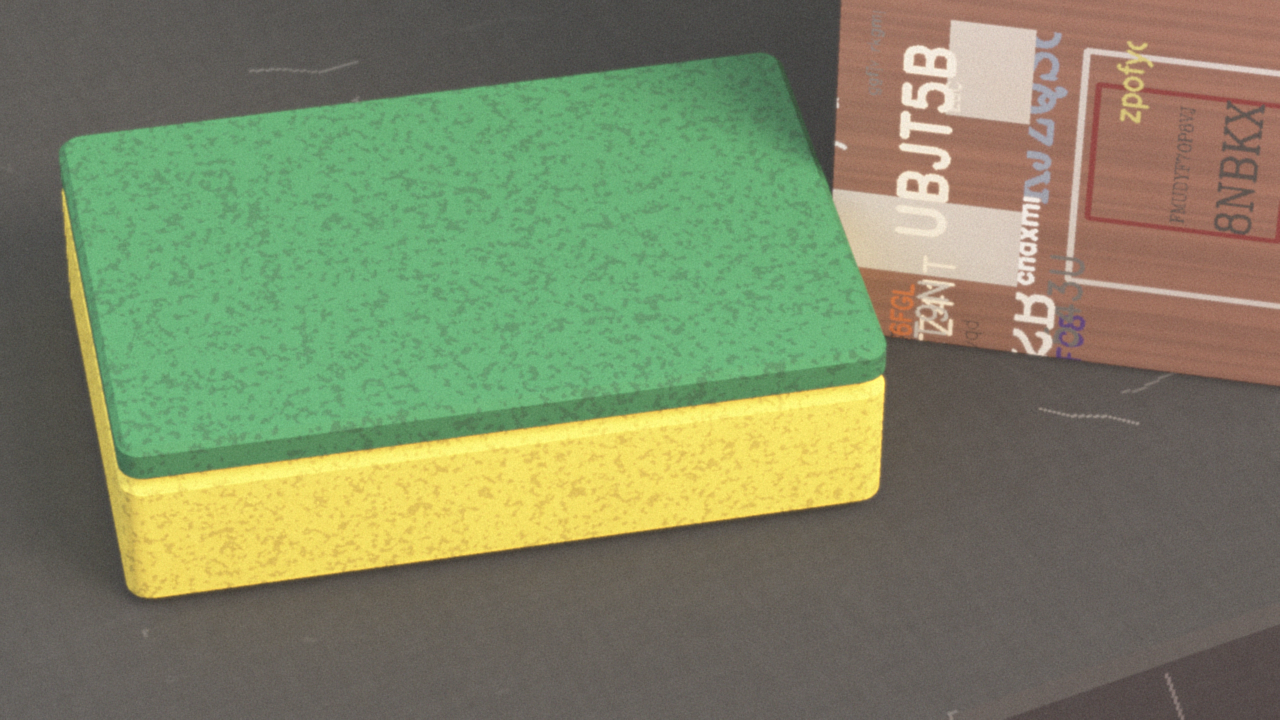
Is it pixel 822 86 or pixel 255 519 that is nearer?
pixel 255 519

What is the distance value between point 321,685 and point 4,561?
0.165 ft

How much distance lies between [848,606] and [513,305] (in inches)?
2.41

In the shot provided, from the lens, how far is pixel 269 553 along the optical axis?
2.261 ft

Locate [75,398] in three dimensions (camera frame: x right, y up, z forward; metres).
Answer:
(-0.080, -0.005, 0.723)

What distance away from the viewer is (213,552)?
27.04 inches

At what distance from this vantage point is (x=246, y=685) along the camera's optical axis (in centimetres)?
68.0

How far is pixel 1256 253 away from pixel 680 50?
0.113 meters

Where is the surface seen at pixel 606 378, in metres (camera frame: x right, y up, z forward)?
(-0.004, -0.002, 0.684)

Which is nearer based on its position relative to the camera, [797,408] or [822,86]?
[797,408]

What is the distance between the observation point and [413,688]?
680mm

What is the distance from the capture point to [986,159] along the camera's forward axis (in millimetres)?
709

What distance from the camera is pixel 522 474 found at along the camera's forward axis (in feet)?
2.261

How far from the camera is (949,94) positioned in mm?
703

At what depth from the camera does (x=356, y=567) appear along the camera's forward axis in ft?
2.277

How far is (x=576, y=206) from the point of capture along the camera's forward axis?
0.711 meters

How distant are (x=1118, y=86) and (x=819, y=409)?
0.060 meters

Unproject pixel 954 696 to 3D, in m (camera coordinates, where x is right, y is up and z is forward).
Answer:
(0.042, -0.045, 0.680)

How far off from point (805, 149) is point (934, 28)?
0.034 metres

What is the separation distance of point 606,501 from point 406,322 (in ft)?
0.120
